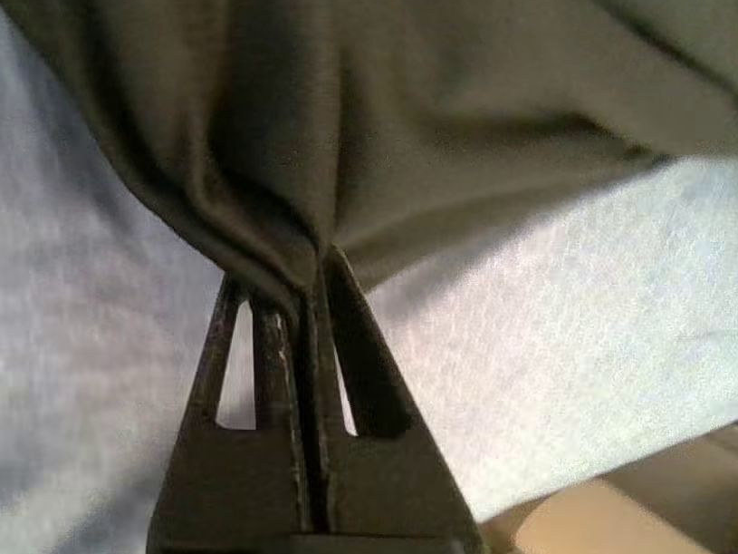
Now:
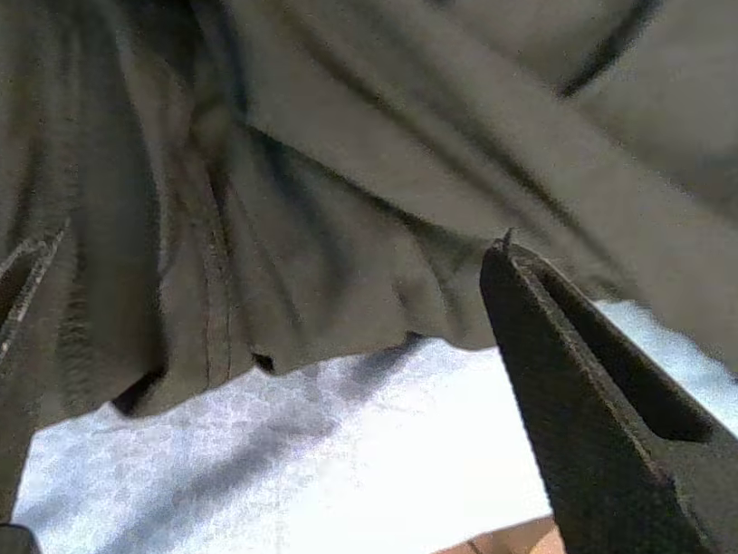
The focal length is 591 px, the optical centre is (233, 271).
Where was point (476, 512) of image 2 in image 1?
[514, 468]
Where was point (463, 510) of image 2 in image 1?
[500, 465]
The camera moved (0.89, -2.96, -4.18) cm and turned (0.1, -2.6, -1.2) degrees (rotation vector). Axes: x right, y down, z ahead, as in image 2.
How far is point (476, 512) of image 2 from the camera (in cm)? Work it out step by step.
Same point in image 1: (514, 468)
Lens distortion: small
With the camera's turn undone = (514, 468) rotated by (-0.1, 2.6, 1.2) degrees = (543, 480)
Disparity in x = 543 − 476 = 67 px
Pixels from centre = 543 − 233 = 310 px
Depth = (focal length × move right − pixels from centre × move ahead) / disparity = (591 × 0.89 − 310 × (-4.18)) / 67 = (525.99 − (-1295.8)) / 67 = 1821.79 / 67 = 27.2 cm
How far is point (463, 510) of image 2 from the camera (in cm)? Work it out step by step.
Same point in image 1: (500, 465)
Lens distortion: small
With the camera's turn undone = (500, 465) rotated by (-0.1, 2.6, 1.2) degrees = (529, 476)
Disparity in x = 529 − 463 = 66 px
Pixels from centre = 529 − 233 = 296 px
Depth = (focal length × move right − pixels from centre × move ahead) / disparity = (591 × 0.89 − 296 × (-4.18)) / 66 = (525.99 − (-1237.28)) / 66 = 1763.27 / 66 = 26.7 cm
